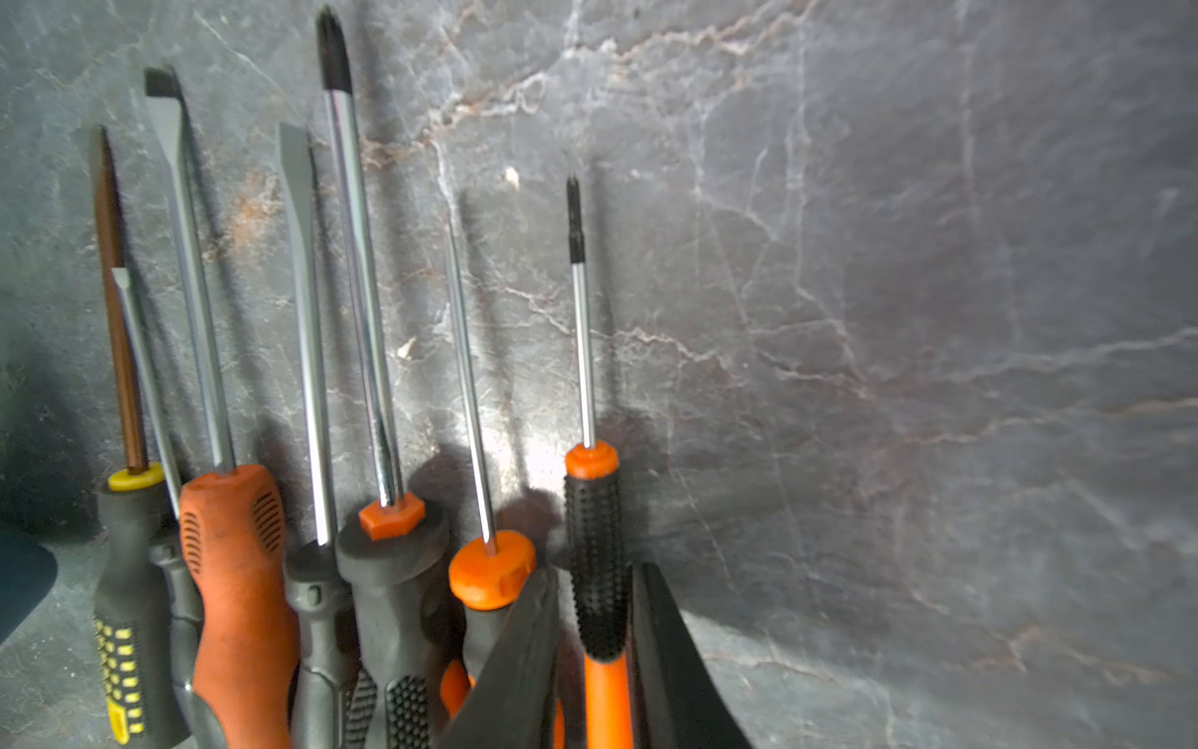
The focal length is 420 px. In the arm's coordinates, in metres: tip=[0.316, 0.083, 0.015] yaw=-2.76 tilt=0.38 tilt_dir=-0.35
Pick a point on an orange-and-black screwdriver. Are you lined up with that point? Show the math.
Orange-and-black screwdriver: at (591, 519)
Where the gripper would land: (612, 606)
Offset right in the image ≈ -0.004 m
Offset up in the image ≈ 0.022 m
Image right, in the arm's axes = (cos(yaw), sin(yaw)) = (cos(-2.76), sin(-2.76)) = (-0.928, -0.372)
Image up, in the arm's axes = (-sin(yaw), cos(yaw)) = (0.372, -0.928)
Move = offset right · image right + offset up · image up = -0.004 · (-0.928, -0.372) + 0.022 · (0.372, -0.928) = (0.012, -0.019) m
New position = tip + move = (0.316, 0.083) + (0.012, -0.019) = (0.328, 0.064) m
Length of the move = √(0.012² + (-0.019)²) = 0.022 m
Lined up (within 0.02 m)? 0.022 ≥ 0.02, so no
